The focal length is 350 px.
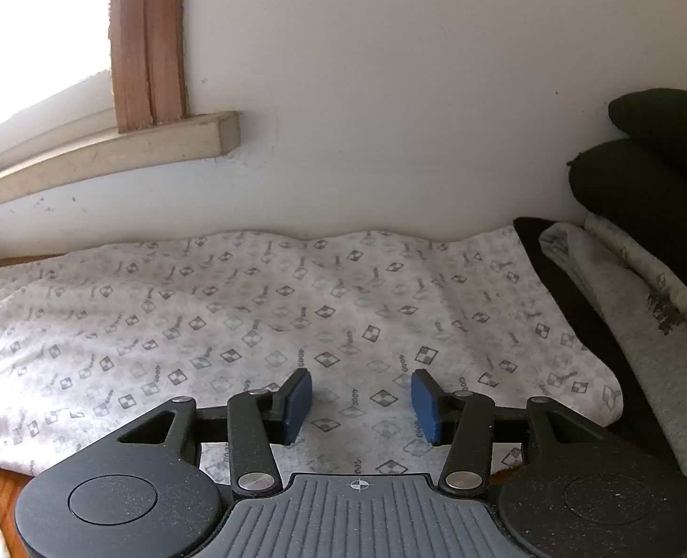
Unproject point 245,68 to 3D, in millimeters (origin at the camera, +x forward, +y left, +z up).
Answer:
(207, 68, 144)

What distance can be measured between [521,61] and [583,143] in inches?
3.17

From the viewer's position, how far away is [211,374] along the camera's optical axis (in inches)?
6.33

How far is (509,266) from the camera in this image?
0.23 m

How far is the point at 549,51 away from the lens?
0.18 meters

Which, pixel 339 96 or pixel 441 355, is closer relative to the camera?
pixel 441 355

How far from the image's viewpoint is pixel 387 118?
22.2 cm

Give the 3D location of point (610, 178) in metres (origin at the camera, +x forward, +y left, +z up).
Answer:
(0.192, -0.186, 0.073)

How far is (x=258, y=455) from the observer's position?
2.56 inches

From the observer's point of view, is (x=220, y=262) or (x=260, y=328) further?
(x=220, y=262)

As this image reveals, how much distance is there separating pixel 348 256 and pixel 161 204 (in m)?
0.16

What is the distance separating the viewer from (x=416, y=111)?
217mm

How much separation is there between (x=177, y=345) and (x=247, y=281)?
64mm

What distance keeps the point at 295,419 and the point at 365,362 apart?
0.07 m

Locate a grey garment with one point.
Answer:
(637, 319)

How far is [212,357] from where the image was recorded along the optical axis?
170mm

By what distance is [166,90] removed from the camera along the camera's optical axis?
0.681 feet

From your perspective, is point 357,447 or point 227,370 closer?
point 357,447
